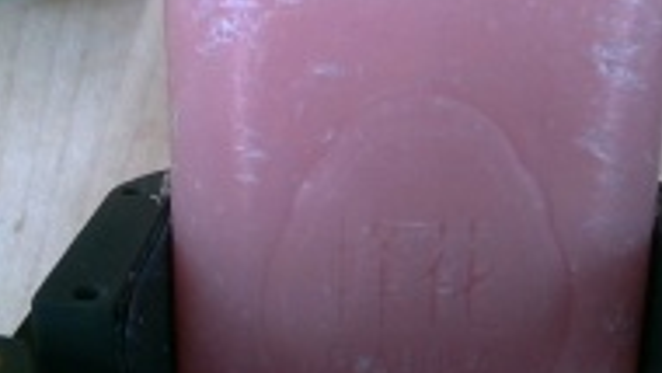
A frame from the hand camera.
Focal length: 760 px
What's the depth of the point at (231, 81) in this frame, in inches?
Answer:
2.9 in
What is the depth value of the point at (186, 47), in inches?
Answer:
2.9 in
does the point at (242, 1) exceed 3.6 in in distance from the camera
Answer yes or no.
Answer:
No
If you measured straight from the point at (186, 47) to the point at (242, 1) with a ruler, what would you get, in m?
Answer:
0.007 m
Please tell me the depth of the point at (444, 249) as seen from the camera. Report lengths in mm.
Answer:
73 mm
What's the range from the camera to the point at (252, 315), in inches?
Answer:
3.0 in
